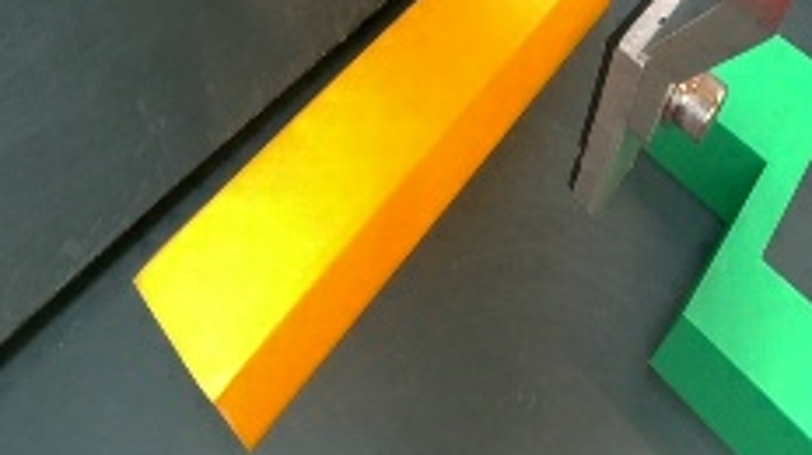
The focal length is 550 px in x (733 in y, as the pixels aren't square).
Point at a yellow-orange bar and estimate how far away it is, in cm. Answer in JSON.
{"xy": [260, 285], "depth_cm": 14.5}
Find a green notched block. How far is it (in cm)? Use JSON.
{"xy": [806, 407], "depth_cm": 14.1}
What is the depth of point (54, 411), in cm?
16.5
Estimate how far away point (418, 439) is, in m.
0.164
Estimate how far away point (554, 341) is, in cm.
17.8
